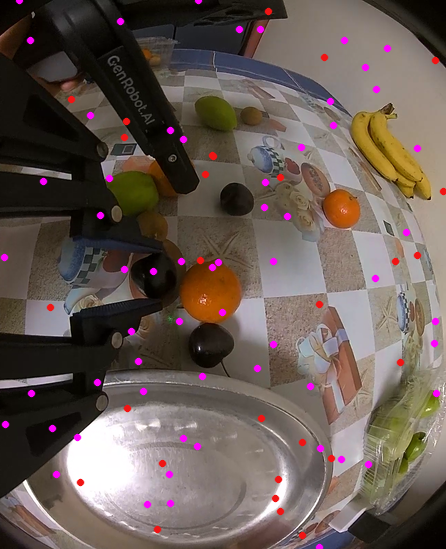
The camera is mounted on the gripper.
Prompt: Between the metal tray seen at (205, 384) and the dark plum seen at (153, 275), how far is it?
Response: 0.068 metres.

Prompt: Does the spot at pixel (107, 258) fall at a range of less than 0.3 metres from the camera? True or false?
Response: True.

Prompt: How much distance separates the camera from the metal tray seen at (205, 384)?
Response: 0.096 metres.

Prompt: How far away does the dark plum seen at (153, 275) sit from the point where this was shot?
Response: 0.122 metres.

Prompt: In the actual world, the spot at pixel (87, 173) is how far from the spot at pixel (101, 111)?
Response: 0.245 metres.

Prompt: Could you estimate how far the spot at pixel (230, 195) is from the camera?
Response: 0.152 metres.

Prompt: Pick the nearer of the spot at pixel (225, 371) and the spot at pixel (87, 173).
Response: The spot at pixel (87, 173).

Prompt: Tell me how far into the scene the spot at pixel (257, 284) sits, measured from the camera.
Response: 0.153 metres.

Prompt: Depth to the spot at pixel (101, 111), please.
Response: 0.193 metres.

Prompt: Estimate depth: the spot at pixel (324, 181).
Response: 0.208 metres.

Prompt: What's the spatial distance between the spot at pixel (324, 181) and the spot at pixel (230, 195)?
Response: 0.142 metres.

